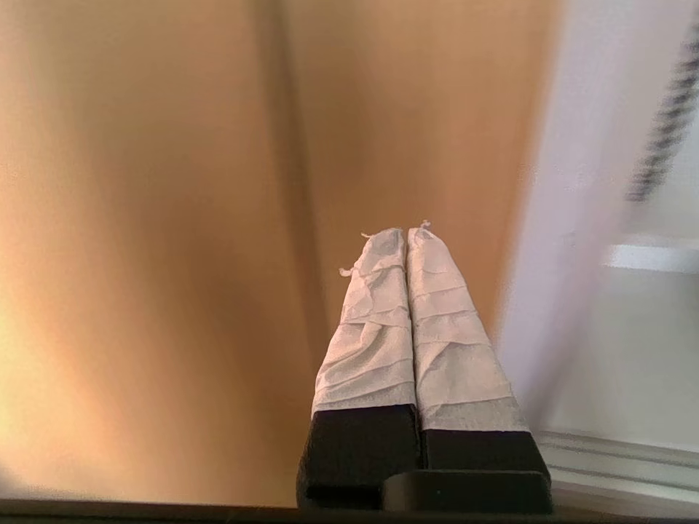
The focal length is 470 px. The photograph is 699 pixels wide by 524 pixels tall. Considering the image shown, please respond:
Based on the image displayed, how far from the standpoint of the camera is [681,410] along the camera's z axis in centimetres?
87.0

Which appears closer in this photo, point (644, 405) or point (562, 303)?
point (562, 303)

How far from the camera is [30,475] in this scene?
33.32 inches

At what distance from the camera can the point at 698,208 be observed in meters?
0.606

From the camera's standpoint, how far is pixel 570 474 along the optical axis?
798 mm

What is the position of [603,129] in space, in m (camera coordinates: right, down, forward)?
(0.201, -0.105, 0.364)

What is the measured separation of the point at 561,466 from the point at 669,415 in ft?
0.817

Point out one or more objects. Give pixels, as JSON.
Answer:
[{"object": "tan wood panel", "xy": [107, 218]}]

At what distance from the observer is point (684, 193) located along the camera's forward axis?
0.634 metres

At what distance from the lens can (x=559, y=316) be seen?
1.650ft

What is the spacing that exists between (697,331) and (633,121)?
0.882 metres

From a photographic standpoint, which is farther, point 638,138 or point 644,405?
point 644,405

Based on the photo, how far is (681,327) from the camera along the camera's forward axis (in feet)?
3.326

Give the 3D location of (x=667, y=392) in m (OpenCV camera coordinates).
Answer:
(0.626, 0.257, 0.900)

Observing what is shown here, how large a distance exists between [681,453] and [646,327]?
0.964 ft

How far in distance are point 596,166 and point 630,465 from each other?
66.9 centimetres

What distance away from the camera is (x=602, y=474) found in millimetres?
796
